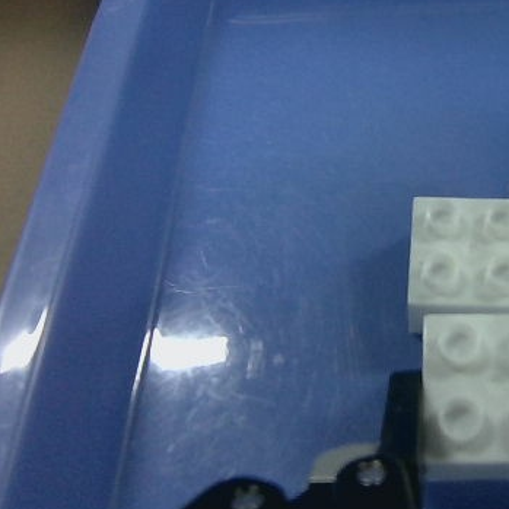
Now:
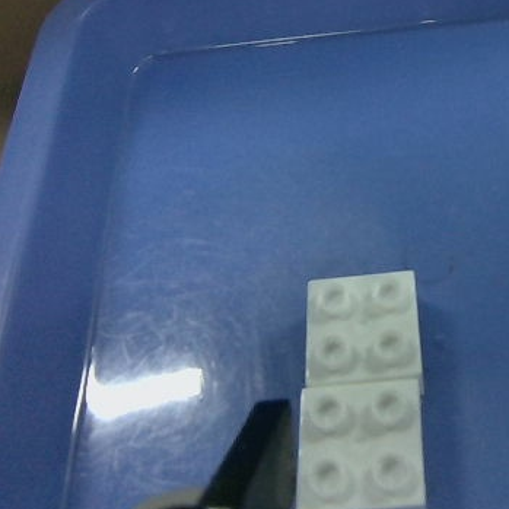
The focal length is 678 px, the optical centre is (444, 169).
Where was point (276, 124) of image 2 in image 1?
[368, 45]
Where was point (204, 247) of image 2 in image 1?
[291, 160]
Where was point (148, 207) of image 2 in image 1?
[231, 116]
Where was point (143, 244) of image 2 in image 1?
[225, 152]
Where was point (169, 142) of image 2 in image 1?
[255, 53]
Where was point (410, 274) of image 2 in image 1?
out of view
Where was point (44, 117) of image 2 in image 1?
[133, 7]
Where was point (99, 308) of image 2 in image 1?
[177, 212]
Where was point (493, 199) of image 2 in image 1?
out of view
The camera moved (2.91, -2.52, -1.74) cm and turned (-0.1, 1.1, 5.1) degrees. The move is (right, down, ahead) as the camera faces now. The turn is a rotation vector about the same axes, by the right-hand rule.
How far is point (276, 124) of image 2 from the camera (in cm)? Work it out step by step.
Same point in image 1: (368, 45)
Lens distortion: small
With the camera's turn undone = (368, 45) rotated by (0.1, -1.1, -5.1) degrees = (344, 51)
Parallax in y = 51 - 124 = -73 px
Pixels from centre = 51 - 169 = -118 px
Depth = (focal length * move down - pixels from centre * move ahead) / parallax = (678 * (-2.52) - (-118) * (-1.74)) / (-73) = (-1708.56 - 205.32) / (-73) = -1913.88 / (-73) = 26.2 cm
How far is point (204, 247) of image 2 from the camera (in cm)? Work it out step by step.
Same point in image 1: (291, 160)
Lens distortion: small
With the camera's turn undone = (291, 160) rotated by (0.1, -1.1, -5.1) degrees = (277, 173)
Parallax in y = 173 - 247 = -74 px
Pixels from centre = 173 - 169 = 4 px
Depth = (focal length * move down - pixels from centre * move ahead) / parallax = (678 * (-2.52) - 4 * (-1.74)) / (-74) = (-1708.56 - (-6.96)) / (-74) = -1701.6 / (-74) = 23.0 cm
